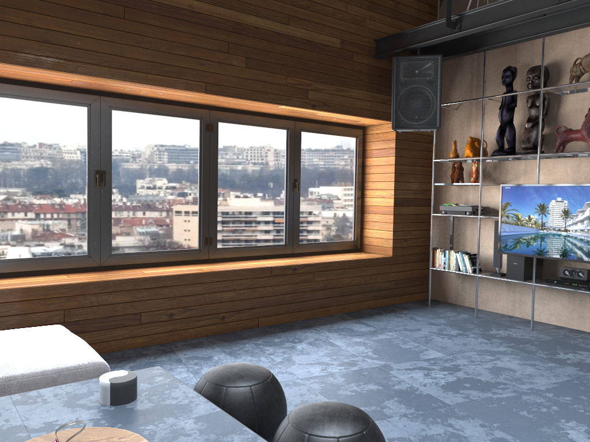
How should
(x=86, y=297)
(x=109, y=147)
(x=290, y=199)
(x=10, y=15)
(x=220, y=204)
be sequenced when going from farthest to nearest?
(x=290, y=199) → (x=220, y=204) → (x=109, y=147) → (x=86, y=297) → (x=10, y=15)

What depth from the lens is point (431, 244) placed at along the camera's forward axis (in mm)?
5414

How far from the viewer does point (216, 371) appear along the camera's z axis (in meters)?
2.05

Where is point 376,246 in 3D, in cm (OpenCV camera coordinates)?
(90, 29, 567)

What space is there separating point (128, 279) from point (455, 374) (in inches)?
94.0

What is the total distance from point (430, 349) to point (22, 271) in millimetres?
3099

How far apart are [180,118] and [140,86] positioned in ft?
2.16

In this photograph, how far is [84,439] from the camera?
1419 mm

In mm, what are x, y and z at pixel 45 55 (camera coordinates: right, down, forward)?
(-1636, -1078, 3346)

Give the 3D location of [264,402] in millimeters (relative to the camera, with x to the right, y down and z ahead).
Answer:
(-115, 694, 1940)

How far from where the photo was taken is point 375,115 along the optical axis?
17.1 feet

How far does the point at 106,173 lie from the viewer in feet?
13.3

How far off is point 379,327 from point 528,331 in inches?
51.2

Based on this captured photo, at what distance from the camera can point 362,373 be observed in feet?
11.0

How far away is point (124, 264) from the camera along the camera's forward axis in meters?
4.19

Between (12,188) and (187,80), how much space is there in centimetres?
150

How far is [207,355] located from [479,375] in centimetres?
187

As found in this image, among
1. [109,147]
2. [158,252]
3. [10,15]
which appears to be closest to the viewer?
[10,15]

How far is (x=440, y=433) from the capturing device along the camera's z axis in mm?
2526

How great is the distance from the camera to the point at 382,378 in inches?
129

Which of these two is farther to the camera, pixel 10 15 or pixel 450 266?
pixel 450 266

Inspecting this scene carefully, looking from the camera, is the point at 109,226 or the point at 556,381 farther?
the point at 109,226

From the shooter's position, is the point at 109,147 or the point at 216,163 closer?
the point at 109,147
